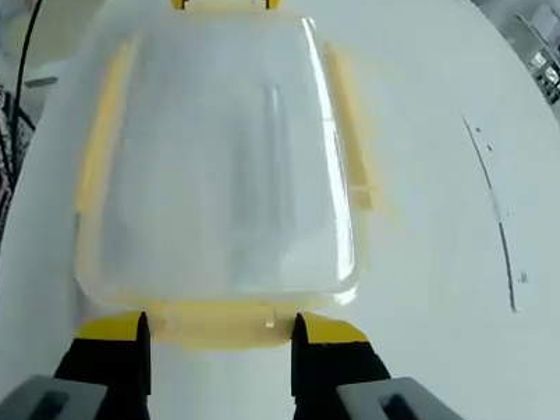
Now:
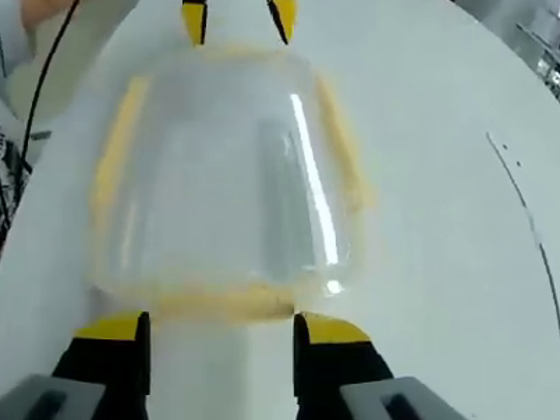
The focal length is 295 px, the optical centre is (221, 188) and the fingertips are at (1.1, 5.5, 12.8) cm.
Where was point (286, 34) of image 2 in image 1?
[271, 1]
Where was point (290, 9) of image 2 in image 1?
out of view
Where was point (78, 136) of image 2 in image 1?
[69, 103]
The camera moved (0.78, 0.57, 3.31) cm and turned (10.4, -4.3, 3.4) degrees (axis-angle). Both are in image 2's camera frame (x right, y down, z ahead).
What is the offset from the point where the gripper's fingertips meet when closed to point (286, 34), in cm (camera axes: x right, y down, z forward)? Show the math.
Same point in image 1: (271, 1)
Lens distortion: too large to triangulate
Depth by eye ≈ 24.0 cm
Right of the camera ≈ 6.0 cm
Down from the camera ≈ -14.3 cm
From the fingertips = (right, down, depth) - fingertips = (6.0, -14.3, 24.0) - (1.1, 5.5, 12.8) = (4.9, -19.8, 11.2) cm
Would the fingertips close on that exact spot? no
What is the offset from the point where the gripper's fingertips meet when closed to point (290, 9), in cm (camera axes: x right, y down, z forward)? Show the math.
Same point in image 1: out of view, so can't triangulate
Depth by eye ≈ 22.5 cm
Right of the camera ≈ 6.3 cm
Down from the camera ≈ -16.3 cm
From the fingertips = (right, down, depth) - fingertips = (6.3, -16.3, 22.5) - (1.1, 5.5, 12.8) = (5.2, -21.8, 9.7) cm
Would the fingertips close on that exact spot? no
